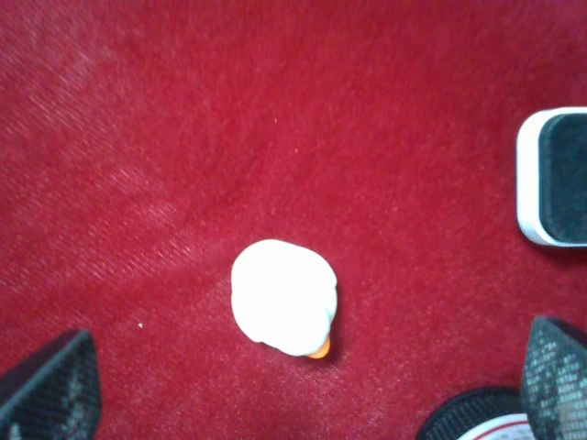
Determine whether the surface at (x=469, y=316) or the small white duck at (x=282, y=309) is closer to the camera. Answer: the small white duck at (x=282, y=309)
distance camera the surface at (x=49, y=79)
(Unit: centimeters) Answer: ~25.1cm
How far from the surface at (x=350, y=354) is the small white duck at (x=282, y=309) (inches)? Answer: ~2.2in
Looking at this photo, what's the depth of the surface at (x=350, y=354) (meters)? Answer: ~0.260m
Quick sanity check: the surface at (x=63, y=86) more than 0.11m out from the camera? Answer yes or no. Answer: yes
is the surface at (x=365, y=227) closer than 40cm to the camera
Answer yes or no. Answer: yes
